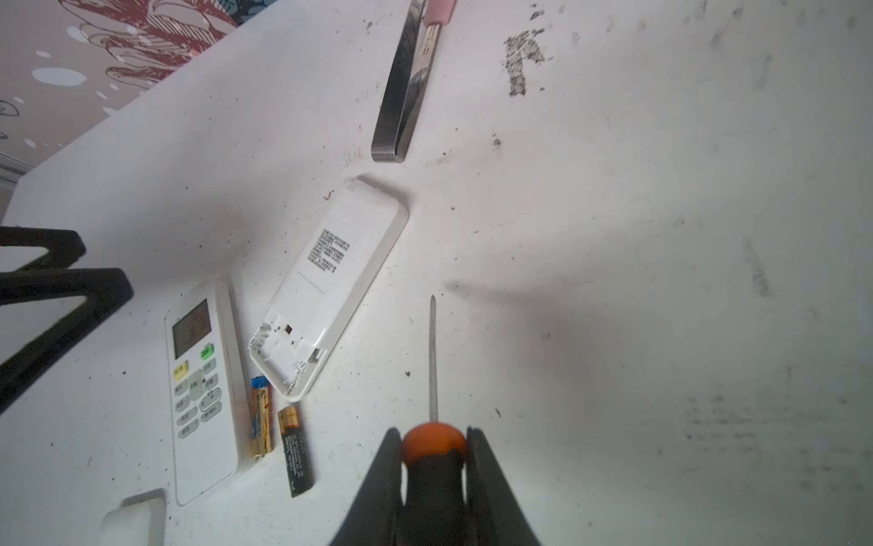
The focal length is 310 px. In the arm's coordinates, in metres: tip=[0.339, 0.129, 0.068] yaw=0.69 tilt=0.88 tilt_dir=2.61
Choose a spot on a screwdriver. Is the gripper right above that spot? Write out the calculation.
Screwdriver: pixel (434, 444)
Going straight down, the gripper lands at: (431, 443)
Error right in the image ≈ 0.006 m
Error up in the image ≈ 0.001 m
Image right, in the arm's axes = (cos(yaw), sin(yaw)) = (cos(0.69), sin(0.69)) = (0.771, 0.637)
Image up, in the arm's axes = (-sin(yaw), cos(yaw)) = (-0.637, 0.771)
Move = error right × image right + error up × image up = 0.006 × (0.771, 0.637) + 0.001 × (-0.637, 0.771) = (0.004, 0.005) m
Goal = tip + move = (0.339, 0.129) + (0.004, 0.005) = (0.343, 0.134) m
Distance to move = √(0.004² + 0.005²) = 0.006 m
Lined up (within 0.02 m)? 0.006 < 0.02, so yes
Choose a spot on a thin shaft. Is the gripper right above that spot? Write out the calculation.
Thin shaft: pixel (432, 305)
Going straight down, the gripper lands at: (431, 443)
Error right in the image ≈ -0.024 m
Error up in the image ≈ 0.055 m
Image right, in the arm's axes = (cos(yaw), sin(yaw)) = (cos(0.69), sin(0.69)) = (0.771, 0.637)
Image up, in the arm's axes = (-sin(yaw), cos(yaw)) = (-0.637, 0.771)
Move = error right × image right + error up × image up = -0.024 × (0.771, 0.637) + 0.055 × (-0.637, 0.771) = (-0.054, 0.027) m
Goal = tip + move = (0.339, 0.129) + (-0.054, 0.027) = (0.285, 0.156) m
Distance to move = √((-0.054)² + 0.027²) = 0.060 m
Lined up (within 0.02 m)? 0.060 ≥ 0.02, so no
